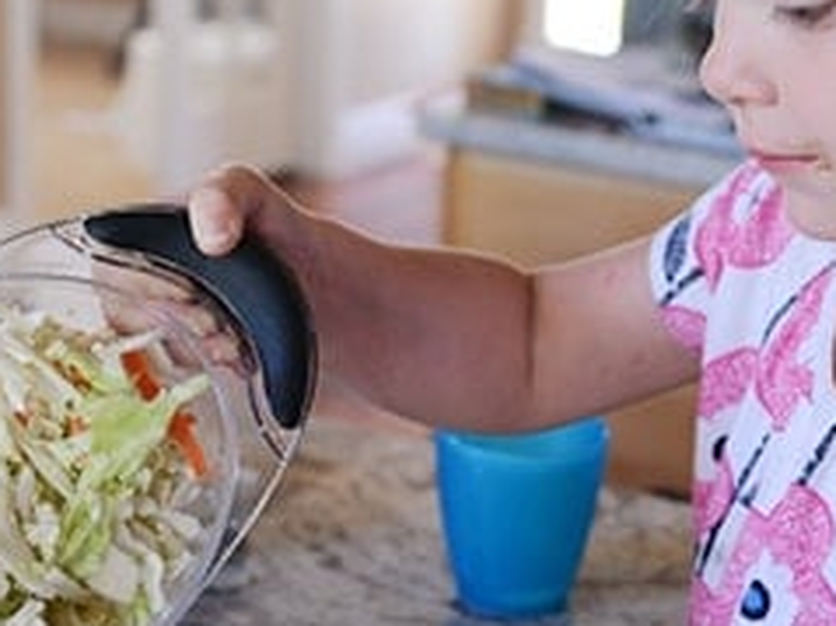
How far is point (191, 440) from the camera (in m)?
0.775
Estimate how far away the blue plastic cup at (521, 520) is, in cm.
102.6
